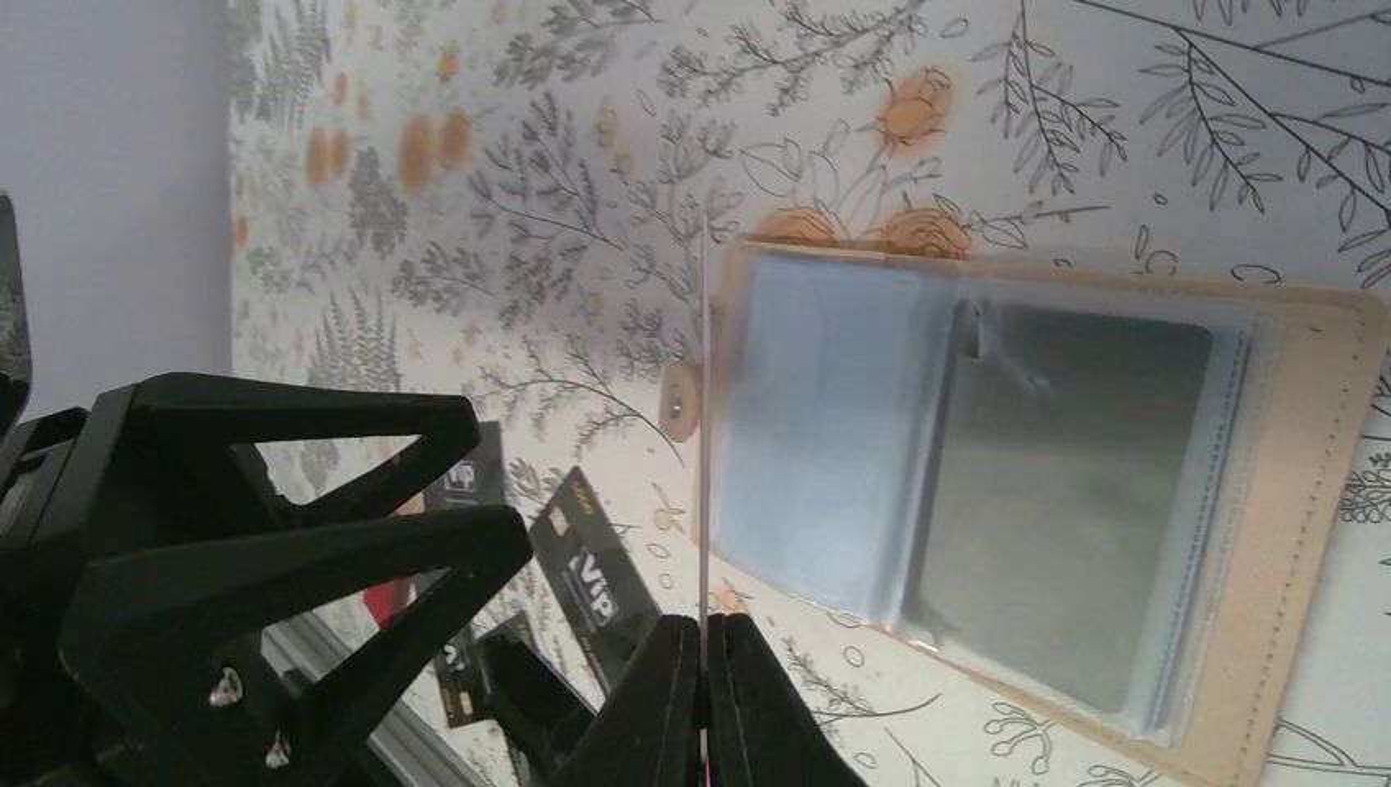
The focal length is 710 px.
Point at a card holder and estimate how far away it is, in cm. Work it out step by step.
Location: (1026, 459)
Opposite edges: (708, 490), (1324, 542)
Size in the image = √((1324 - 708)² + (542 - 490)²) = 618 px
Real size ≈ 15.3 cm
Depth = focal length · real size / size in the image = 710 · 15.3 / 618 = 17.6 cm
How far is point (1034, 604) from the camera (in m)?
0.165
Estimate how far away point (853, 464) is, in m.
0.194
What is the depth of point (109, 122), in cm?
57.2
